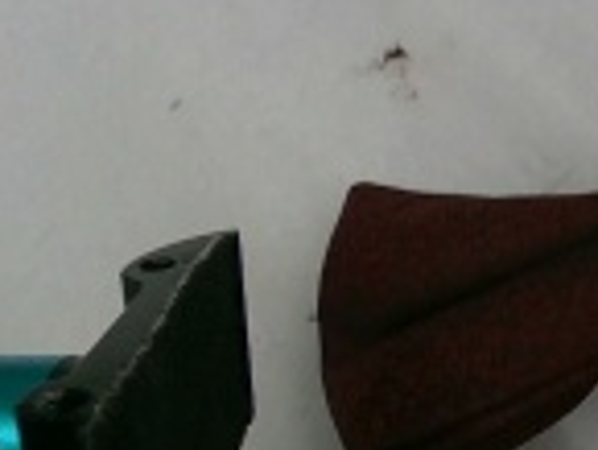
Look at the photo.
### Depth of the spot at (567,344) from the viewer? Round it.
Maybe 10 cm.

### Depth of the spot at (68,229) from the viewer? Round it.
Maybe 18 cm.

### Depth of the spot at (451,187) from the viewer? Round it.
Maybe 15 cm.

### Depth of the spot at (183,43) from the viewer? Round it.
Maybe 19 cm.

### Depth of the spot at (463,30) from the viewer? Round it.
Maybe 17 cm.

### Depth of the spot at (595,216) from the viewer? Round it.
Maybe 12 cm.

